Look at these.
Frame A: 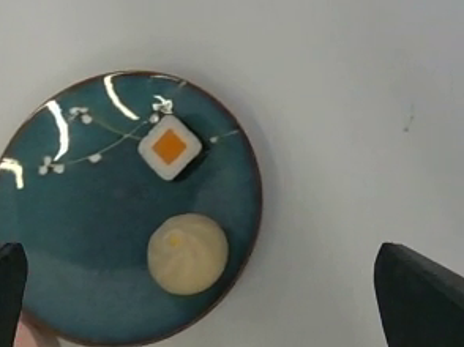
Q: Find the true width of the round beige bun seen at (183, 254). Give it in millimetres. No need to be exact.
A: 57
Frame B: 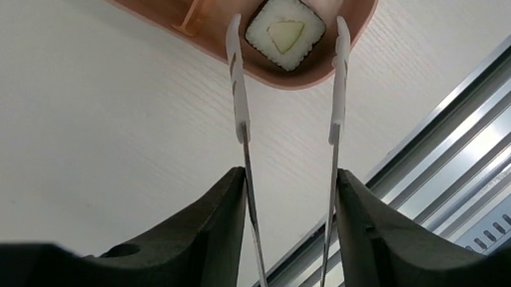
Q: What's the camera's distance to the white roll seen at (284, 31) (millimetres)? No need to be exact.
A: 242
